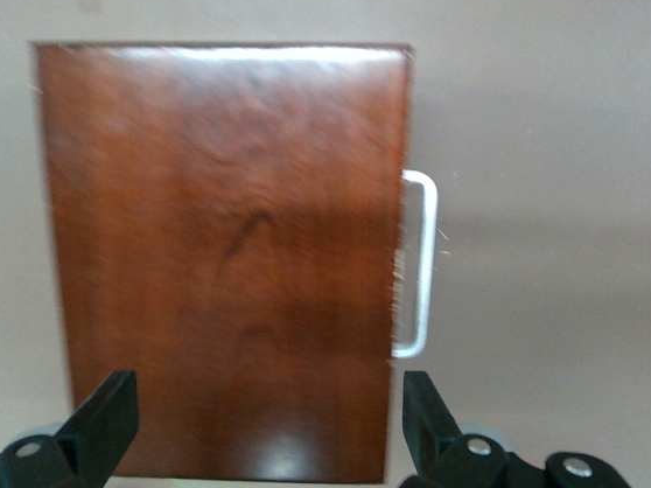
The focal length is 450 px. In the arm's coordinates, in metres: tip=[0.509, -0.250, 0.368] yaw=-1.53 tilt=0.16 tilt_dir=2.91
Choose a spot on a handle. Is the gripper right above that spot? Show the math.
Handle: pixel (403, 350)
Spot straight below the gripper: (294, 243)
Error right in the image ~ 0.122 m
Error up in the image ~ -0.205 m
Image right, in the arm's axes = (cos(yaw), sin(yaw)) = (cos(-1.53), sin(-1.53)) = (0.041, -0.999)
Image up, in the arm's axes = (-sin(yaw), cos(yaw)) = (0.999, 0.041)
Move = error right * image right + error up * image up = 0.122 * (0.041, -0.999) + (-0.205) * (0.999, 0.041) = (-0.200, -0.130) m
New position = tip + move = (0.509, -0.250) + (-0.200, -0.130) = (0.309, -0.380) m
Distance to move = sqrt((-0.200)**2 + (-0.130)**2) = 0.239 m
Lined up (within 0.02 m)? 0.239 >= 0.02, so no
